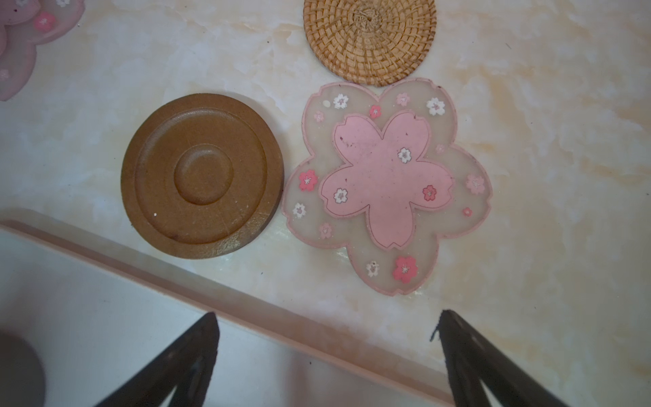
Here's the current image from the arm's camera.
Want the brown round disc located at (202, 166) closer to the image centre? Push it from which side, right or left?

Left

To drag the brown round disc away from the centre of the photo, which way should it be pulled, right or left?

Left

